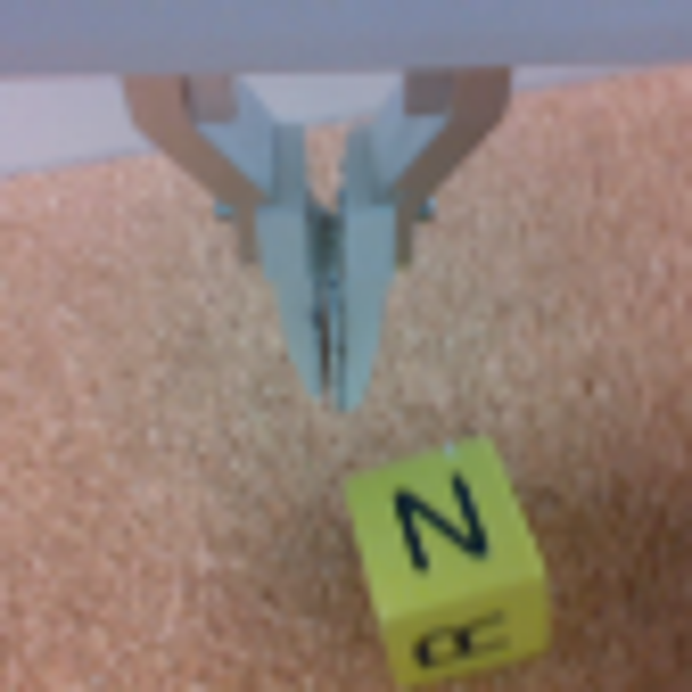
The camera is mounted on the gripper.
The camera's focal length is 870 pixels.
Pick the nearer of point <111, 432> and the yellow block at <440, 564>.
The yellow block at <440, 564> is nearer the lens.

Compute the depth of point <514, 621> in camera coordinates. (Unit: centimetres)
About 17.7 centimetres.

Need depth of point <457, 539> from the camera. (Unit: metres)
Its depth is about 0.173 metres.

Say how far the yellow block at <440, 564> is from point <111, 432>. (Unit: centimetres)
~12.3 centimetres

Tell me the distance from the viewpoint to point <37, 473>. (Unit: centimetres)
About 24.8 centimetres.

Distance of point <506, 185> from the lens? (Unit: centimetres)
Around 30.1 centimetres.

